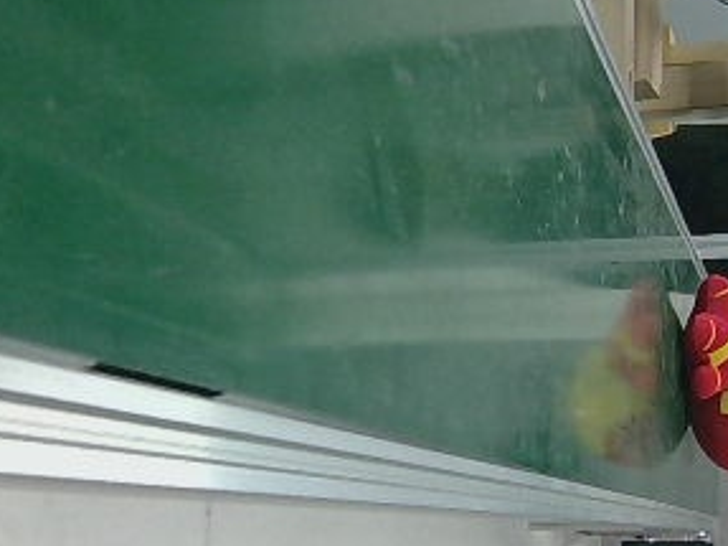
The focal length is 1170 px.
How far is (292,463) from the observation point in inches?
10.67

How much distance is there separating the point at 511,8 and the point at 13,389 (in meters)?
0.334

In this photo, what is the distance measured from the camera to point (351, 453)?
0.302m

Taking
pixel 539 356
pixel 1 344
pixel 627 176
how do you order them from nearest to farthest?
pixel 1 344 < pixel 539 356 < pixel 627 176

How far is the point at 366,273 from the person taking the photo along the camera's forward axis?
0.317 meters

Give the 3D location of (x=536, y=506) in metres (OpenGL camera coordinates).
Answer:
(0.075, -0.103, -0.506)

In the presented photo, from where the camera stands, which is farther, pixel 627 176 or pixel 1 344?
pixel 627 176

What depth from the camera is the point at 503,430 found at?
44.9cm

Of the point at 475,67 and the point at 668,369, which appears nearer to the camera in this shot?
the point at 475,67

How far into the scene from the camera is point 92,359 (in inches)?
7.85

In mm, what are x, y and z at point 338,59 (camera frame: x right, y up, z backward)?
(-6, 54, -302)

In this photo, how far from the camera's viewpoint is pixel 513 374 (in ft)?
1.535

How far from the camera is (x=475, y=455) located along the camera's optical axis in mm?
413

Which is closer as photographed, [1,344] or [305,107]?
[1,344]

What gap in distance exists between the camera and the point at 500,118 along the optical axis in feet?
1.498

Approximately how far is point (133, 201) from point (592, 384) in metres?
0.475

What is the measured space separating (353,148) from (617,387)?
0.472 metres

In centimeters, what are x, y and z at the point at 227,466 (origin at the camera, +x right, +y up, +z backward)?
(-2.8, -4.0, -24.4)

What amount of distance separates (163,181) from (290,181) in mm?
56

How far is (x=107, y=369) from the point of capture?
20.6 cm

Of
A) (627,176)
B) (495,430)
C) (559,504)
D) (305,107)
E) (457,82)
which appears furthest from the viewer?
(627,176)

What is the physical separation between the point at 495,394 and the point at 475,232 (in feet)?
0.216

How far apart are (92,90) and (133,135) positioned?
13 mm
